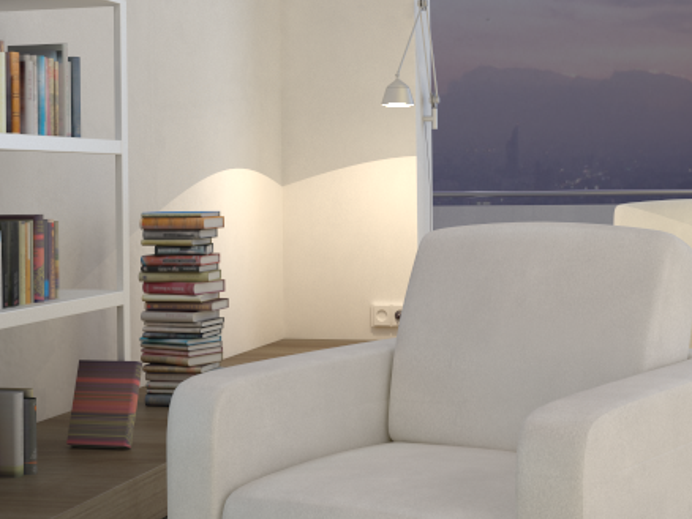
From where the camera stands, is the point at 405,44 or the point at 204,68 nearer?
the point at 204,68

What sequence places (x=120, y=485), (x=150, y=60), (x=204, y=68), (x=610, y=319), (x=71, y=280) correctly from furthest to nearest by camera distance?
(x=204, y=68) > (x=150, y=60) > (x=71, y=280) > (x=120, y=485) > (x=610, y=319)

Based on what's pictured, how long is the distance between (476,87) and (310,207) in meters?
7.48

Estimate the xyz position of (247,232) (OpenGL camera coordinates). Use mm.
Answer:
(-470, 130, -6697)

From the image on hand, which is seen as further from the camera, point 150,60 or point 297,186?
point 297,186

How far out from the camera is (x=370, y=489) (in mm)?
2603

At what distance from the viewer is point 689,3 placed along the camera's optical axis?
15.4 metres

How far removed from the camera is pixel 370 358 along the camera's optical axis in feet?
10.2

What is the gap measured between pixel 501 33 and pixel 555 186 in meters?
1.72

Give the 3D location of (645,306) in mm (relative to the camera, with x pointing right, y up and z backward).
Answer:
(607, -96, -2838)

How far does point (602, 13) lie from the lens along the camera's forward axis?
1491 cm

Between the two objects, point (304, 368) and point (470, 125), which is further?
point (470, 125)

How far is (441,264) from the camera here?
316cm

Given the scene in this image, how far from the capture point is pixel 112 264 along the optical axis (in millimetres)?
5307

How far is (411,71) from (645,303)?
4.26 m

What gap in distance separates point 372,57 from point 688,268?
425 cm

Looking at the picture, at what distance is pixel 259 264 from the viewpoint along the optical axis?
6870mm

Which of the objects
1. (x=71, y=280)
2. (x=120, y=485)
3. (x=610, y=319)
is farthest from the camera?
(x=71, y=280)

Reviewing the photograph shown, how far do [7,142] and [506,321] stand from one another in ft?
4.78

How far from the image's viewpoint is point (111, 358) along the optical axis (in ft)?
17.4

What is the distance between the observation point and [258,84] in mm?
6831

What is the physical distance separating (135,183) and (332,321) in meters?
1.93

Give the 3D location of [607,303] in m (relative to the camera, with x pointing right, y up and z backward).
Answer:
(0.54, -0.09, -2.88)
